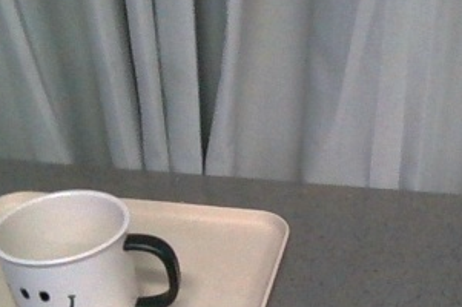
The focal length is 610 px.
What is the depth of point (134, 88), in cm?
65.8
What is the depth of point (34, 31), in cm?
64.1
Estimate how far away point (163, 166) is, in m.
0.700
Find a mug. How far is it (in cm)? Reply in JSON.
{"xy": [62, 244], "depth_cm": 47.8}
